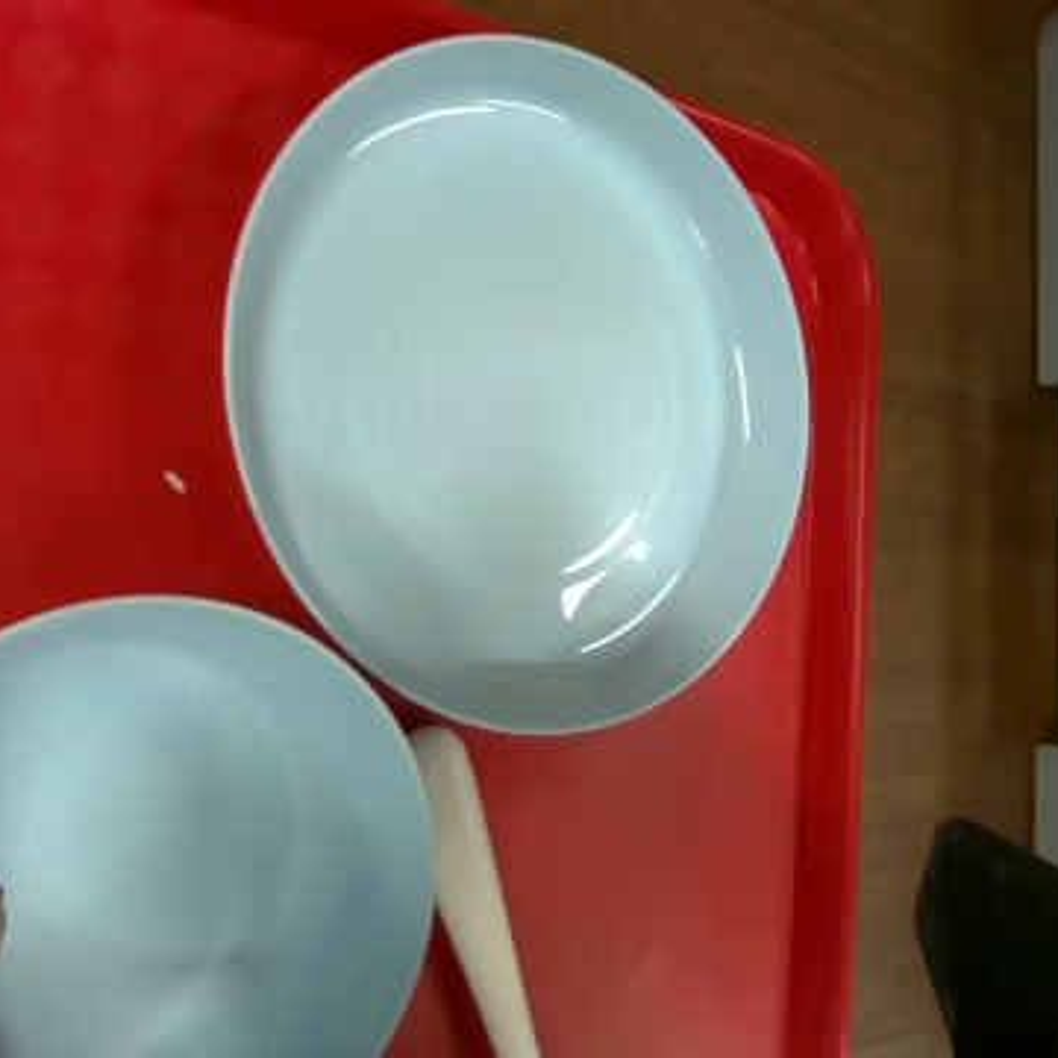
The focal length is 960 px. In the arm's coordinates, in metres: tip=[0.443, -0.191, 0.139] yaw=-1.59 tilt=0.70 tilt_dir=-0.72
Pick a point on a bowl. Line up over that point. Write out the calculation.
Bowl: at (160, 745)
Spot straight below the gripper: (164, 705)
Gap right in the picture ≈ -0.001 m
Gap up in the picture ≈ -0.009 m
Picture right, in the arm's axes = (cos(yaw), sin(yaw)) = (cos(-1.59), sin(-1.59)) = (-0.019, -1.000)
Picture up, in the arm's axes = (-sin(yaw), cos(yaw)) = (1.000, -0.019)
Move = gap right * picture right + gap up * picture up = -0.001 * (-0.019, -1.000) + (-0.009) * (1.000, -0.019) = (-0.009, 0.001) m
New position = tip + move = (0.443, -0.191) + (-0.009, 0.001) = (0.434, -0.190) m
Distance to move = sqrt((-0.009)^2 + 0.001^2) = 0.009 m
Lined up to begin with (within 0.02 m)? 0.009 < 0.02, so yes
